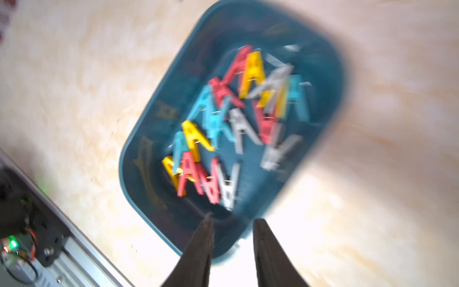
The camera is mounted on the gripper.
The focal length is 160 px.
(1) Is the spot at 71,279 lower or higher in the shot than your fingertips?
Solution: lower
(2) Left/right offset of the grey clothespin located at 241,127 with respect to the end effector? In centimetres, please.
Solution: 1.0 centimetres right
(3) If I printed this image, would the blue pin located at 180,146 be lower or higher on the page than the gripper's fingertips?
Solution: higher
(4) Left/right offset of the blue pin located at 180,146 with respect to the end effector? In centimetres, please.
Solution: 7.5 centimetres left
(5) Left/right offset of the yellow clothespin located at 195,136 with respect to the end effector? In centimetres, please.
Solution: 5.4 centimetres left
